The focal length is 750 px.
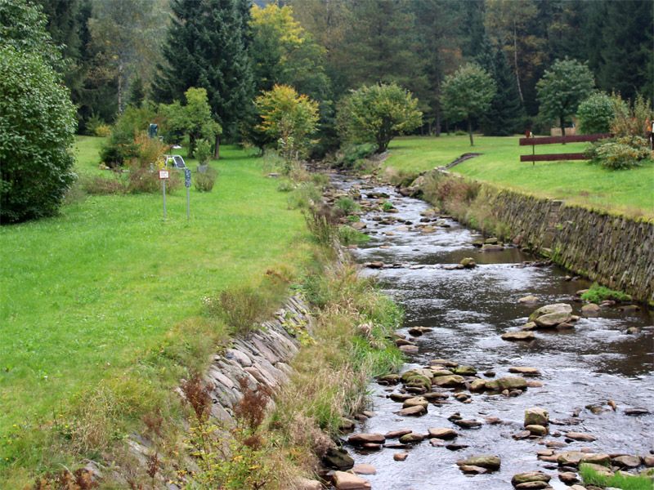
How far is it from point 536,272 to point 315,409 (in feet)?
42.4

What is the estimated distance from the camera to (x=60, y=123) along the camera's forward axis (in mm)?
20219

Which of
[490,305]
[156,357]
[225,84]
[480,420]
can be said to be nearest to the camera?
[156,357]

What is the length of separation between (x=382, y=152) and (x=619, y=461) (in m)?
51.7

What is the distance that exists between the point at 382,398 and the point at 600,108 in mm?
33986

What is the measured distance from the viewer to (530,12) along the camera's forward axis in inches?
2928

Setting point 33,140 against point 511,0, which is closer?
point 33,140

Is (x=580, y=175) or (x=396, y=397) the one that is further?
(x=580, y=175)

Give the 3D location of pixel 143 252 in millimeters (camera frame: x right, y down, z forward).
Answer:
(-3956, 167, 16125)

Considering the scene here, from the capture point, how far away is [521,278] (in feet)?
69.2

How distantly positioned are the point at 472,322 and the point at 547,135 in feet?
164

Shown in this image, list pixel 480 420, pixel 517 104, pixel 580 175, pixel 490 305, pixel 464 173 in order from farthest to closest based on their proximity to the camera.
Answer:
pixel 517 104 > pixel 464 173 > pixel 580 175 > pixel 490 305 > pixel 480 420

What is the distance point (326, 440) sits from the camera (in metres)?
10.2

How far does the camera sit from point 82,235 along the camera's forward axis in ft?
58.1

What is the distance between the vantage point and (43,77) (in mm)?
20438

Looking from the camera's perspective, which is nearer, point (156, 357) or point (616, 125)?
point (156, 357)

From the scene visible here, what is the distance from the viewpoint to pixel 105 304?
12.0 meters

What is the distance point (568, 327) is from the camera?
1620cm

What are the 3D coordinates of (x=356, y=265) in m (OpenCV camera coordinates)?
(0.86, 0.58, 21.64)

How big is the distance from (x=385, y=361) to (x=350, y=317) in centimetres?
142

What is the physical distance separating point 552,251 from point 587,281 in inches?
124

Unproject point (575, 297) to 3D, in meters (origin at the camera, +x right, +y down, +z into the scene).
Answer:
(6.18, 1.31, 18.58)

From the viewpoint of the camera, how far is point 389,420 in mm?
11508
